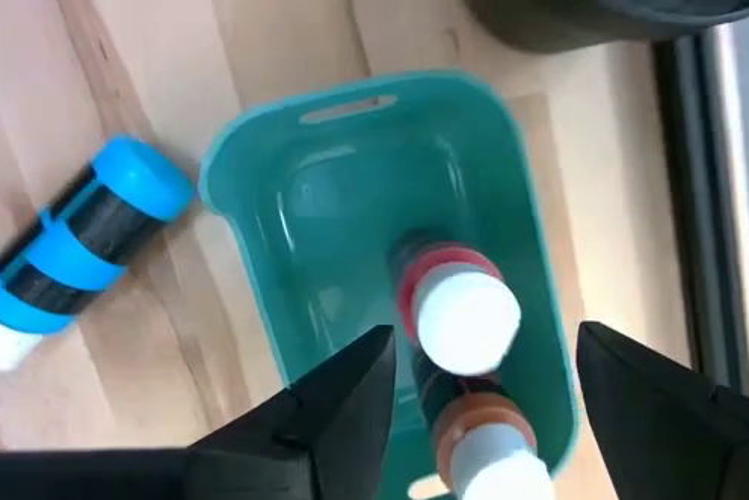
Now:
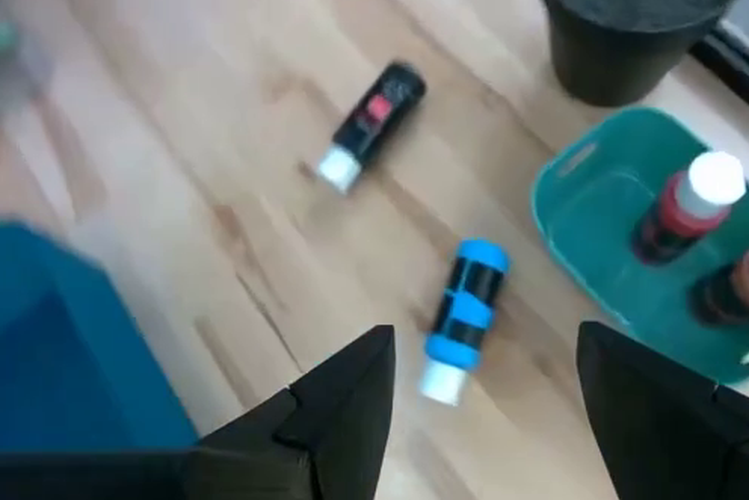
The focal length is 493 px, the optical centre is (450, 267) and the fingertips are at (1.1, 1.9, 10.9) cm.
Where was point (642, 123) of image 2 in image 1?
[474, 108]
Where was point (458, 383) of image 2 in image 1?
[18, 351]
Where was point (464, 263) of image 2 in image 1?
[89, 180]
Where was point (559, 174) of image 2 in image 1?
[298, 120]
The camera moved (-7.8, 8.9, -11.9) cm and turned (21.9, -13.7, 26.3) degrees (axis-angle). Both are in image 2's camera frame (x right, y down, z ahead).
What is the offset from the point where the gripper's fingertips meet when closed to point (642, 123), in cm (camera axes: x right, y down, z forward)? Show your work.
Same point in image 1: (474, 108)
Lens distortion: small
Without the rotation = (474, 108) rotated by (-21.9, 13.7, -26.3) degrees = (559, 273)
Parallax in y = 273 - 123 = 150 px
Pixels from centre = 273 - 267 = 6 px
Depth = (focal length * move down - pixels from centre * move ahead) / parallax = (493 * 8.9 - 6 * (-11.9)) / 150 = (4387.7 - (-71.4)) / 150 = 4459.1 / 150 = 29.7 cm
Right of the camera = (x - centre x) * depth / focal length = (642 - 450) * 29.7 / 493 = 11.6 cm
Down from the camera = (y - centre y) * depth / focal length = (123 - 267) * 29.7 / 493 = -8.7 cm
Offset = (right, down, depth) - fingertips = (11.6, -8.7, 29.7) - (1.1, 1.9, 10.9) = (10.5, -10.6, 18.8) cm
Between the fingers? no
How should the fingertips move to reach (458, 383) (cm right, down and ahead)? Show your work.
Same point in image 1: (18, 351)
Lens distortion: small
Without the rotation = (18, 351) rotated by (-21.9, 13.7, -26.3) degrees = (248, 711)
Parallax in y = 711 - 383 = 328 px
Pixels from centre = 711 - 267 = 444 px
Depth = (focal length * move down - pixels from centre * move ahead) / parallax = (493 * 8.9 - 444 * (-11.9)) / 328 = (4387.7 - (-5283.6)) / 328 = 9671.3 / 328 = 29.5 cm
Right of the camera = (x - centre x) * depth / focal length = (458 - 450) * 29.5 / 493 = 0.5 cm
Down from the camera = (y - centre y) * depth / focal length = (383 - 267) * 29.5 / 493 = 6.9 cm
Offset = (right, down, depth) - fingertips = (0.5, 6.9, 29.5) - (1.1, 1.9, 10.9) = (-0.6, 5.0, 18.6) cm
Between the fingers? no
